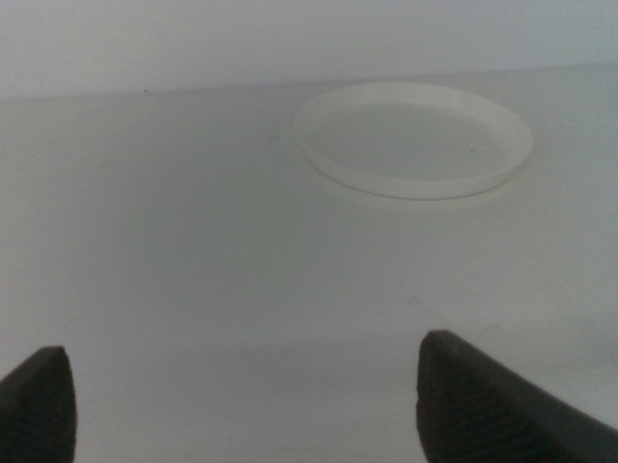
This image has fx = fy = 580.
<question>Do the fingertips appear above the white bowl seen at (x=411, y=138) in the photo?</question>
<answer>no</answer>
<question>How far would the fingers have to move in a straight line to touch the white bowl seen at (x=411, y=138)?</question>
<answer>around 43.6 cm</answer>
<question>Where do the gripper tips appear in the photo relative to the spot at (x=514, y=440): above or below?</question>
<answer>above</answer>
